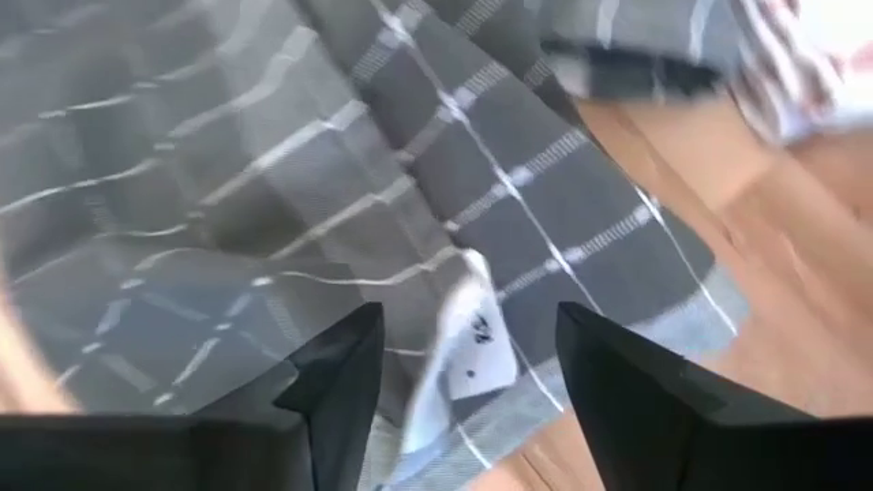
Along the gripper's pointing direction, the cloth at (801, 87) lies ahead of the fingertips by 8.3 cm.
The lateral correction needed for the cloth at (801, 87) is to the right.
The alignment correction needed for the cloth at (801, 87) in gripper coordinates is 13.0 cm to the right and 5.3 cm up.
